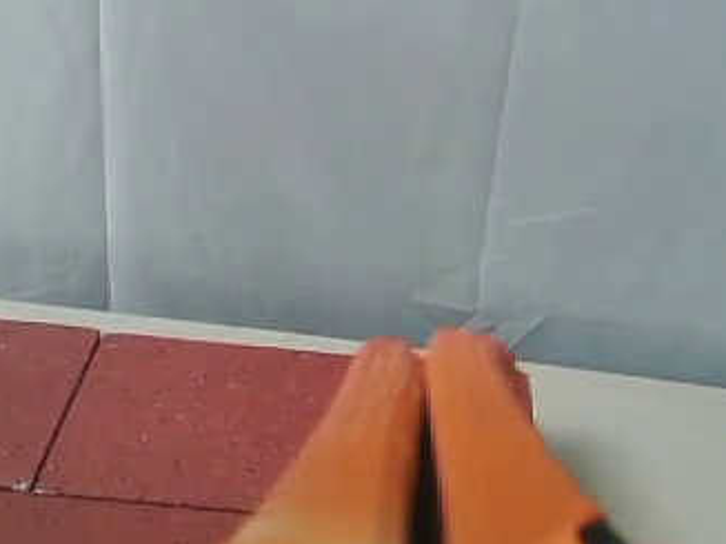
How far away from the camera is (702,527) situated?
23.69 inches

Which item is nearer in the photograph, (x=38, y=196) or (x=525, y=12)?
(x=525, y=12)

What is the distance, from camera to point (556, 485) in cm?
8.8

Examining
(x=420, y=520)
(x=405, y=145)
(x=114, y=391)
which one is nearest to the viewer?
(x=420, y=520)

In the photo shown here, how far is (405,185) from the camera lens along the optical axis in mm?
685

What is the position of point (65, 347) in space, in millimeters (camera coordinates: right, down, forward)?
(-157, 38, 605)

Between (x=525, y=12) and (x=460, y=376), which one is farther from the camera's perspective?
(x=525, y=12)

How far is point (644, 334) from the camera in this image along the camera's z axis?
0.720 m

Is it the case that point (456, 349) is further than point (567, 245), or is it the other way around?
point (567, 245)

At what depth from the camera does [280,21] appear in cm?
63.6

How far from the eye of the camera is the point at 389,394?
0.101 meters

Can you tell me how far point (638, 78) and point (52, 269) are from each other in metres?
0.406

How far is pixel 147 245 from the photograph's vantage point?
735 mm

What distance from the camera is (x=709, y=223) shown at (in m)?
0.670

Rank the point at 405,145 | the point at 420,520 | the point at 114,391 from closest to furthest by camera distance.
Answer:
the point at 420,520
the point at 114,391
the point at 405,145

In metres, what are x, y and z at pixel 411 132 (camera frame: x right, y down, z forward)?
(0.030, -0.085, 0.664)

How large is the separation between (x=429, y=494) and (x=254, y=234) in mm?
624

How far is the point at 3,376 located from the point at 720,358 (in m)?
0.439

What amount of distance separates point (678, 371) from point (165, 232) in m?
0.351

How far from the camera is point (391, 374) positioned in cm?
10.6

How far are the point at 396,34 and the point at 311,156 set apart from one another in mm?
99

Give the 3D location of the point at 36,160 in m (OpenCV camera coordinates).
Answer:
(-0.208, -0.072, 0.712)
